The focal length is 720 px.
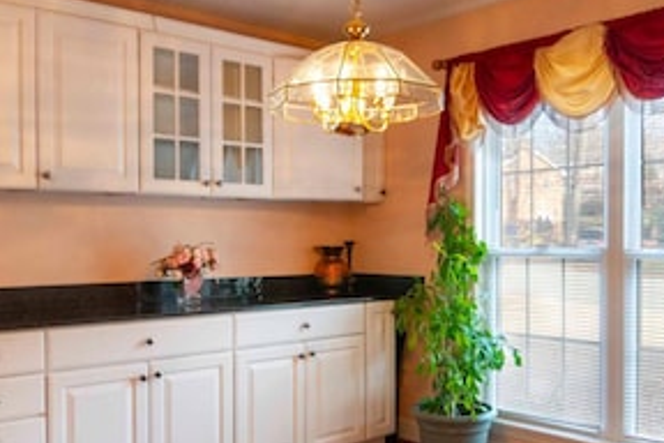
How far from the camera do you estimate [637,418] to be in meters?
3.32

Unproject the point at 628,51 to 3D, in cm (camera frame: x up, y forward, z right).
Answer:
(77, 325, 135)

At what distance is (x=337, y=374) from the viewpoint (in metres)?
3.96

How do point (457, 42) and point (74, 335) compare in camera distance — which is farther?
point (457, 42)

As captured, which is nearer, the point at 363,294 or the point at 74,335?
the point at 74,335

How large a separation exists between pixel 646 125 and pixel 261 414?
91.7 inches

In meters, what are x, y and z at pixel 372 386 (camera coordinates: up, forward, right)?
(-0.96, 4.13, 0.24)

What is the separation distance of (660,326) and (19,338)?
278cm

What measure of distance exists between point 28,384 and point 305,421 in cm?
144

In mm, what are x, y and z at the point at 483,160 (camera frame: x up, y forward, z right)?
(339, 4040, 858)

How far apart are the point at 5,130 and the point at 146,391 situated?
1287 mm

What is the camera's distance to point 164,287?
154 inches

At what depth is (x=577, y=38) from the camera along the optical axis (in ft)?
11.3

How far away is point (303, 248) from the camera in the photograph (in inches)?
183

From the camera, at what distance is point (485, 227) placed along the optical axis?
158 inches

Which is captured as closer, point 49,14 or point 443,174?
point 49,14

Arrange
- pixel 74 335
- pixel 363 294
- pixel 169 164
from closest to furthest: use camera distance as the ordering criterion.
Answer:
pixel 74 335 < pixel 169 164 < pixel 363 294

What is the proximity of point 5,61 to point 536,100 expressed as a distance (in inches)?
97.2

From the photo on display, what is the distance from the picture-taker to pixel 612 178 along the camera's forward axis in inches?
135

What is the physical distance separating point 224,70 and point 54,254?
130cm

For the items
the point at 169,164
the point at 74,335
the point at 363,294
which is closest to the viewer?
the point at 74,335

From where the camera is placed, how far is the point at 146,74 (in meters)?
3.62

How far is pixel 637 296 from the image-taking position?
3318 mm
